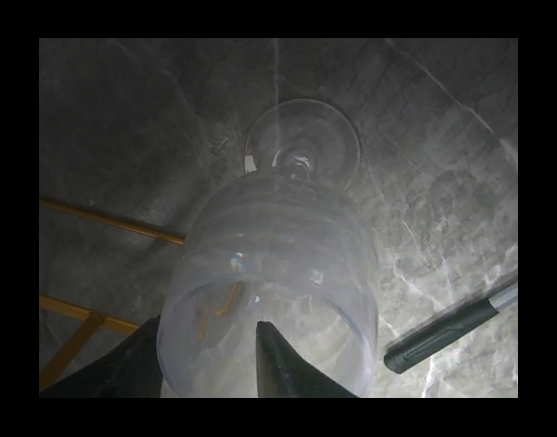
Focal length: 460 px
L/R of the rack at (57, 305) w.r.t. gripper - Left
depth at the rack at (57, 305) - 314mm
